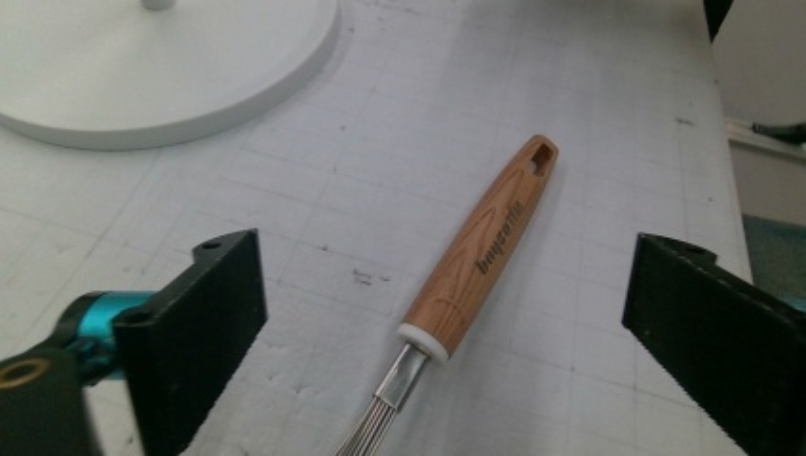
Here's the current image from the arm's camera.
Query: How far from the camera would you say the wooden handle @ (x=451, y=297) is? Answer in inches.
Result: 6in
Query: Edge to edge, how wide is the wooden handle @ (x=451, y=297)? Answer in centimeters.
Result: 2cm
